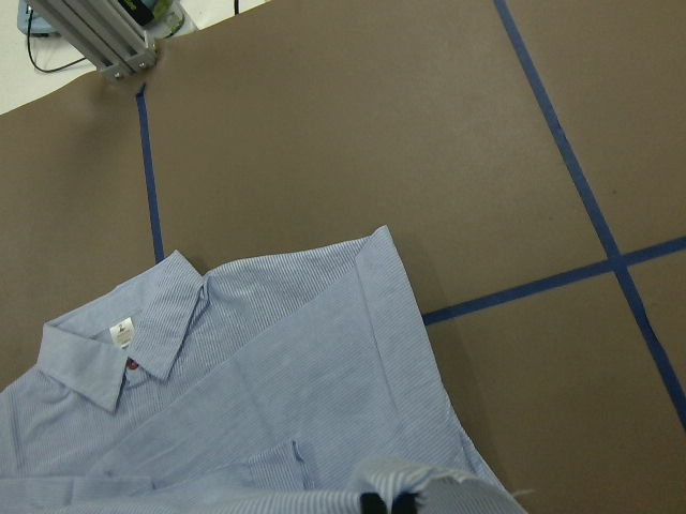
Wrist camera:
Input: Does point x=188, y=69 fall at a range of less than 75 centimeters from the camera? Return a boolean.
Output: true
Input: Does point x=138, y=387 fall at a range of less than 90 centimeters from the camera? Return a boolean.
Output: true
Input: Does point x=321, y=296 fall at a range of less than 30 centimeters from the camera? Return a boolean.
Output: false
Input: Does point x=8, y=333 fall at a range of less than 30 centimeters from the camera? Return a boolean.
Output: false
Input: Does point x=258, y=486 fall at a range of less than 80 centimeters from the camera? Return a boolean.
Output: true
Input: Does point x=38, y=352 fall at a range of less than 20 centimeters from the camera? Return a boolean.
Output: false
